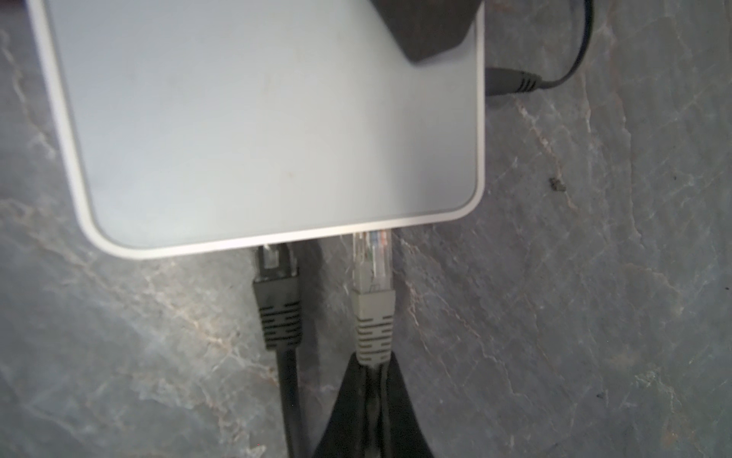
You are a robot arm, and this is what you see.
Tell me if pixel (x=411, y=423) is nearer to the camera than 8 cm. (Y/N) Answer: Y.
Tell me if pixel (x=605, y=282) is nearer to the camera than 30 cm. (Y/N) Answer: Y.
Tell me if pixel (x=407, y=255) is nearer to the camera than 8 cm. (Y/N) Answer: N.
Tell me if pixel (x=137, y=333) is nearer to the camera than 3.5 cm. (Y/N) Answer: N.
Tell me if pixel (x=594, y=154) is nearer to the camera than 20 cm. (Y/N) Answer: Y.
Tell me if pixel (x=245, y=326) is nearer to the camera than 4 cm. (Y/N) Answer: N.
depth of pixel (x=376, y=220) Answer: 7.4 cm.
